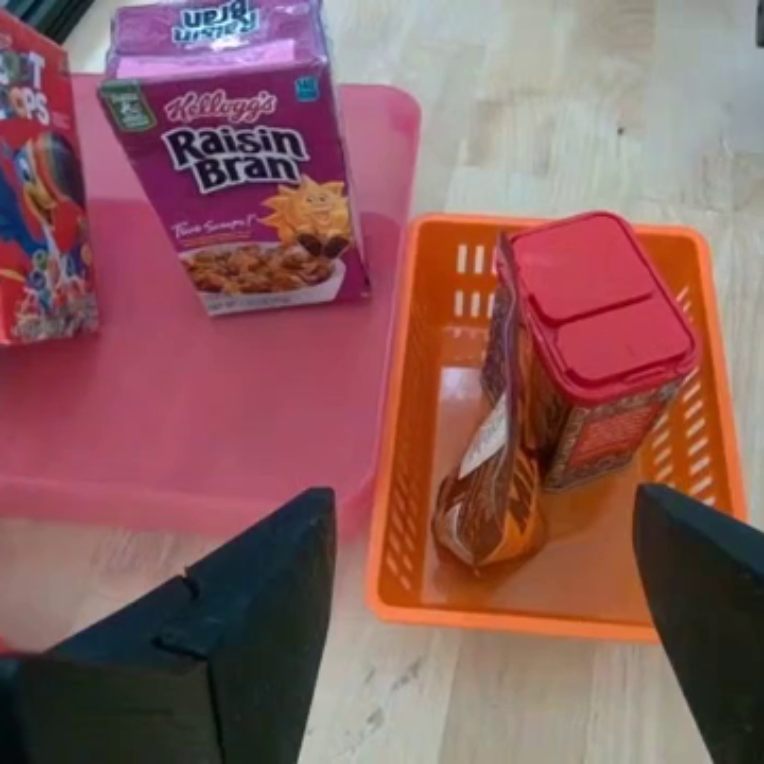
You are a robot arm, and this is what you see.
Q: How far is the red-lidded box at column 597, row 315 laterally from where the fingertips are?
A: It's 4.4 centimetres to the right.
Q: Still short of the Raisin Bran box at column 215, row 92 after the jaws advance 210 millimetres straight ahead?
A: No
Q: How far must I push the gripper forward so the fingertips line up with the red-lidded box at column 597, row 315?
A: Something like 10.7 centimetres.
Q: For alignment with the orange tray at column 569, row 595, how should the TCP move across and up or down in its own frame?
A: In gripper coordinates, pointing the fingers straight at the orange tray at column 569, row 595 calls for a shift of 4.5 centimetres to the right and 10.0 centimetres down.
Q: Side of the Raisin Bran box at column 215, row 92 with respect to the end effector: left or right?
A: Easy: left.
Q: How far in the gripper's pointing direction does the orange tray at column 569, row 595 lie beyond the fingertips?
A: The orange tray at column 569, row 595 is 11.2 centimetres ahead.
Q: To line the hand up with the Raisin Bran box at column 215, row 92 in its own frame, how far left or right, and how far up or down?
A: Move 7.2 centimetres to the left and 6.9 centimetres up.
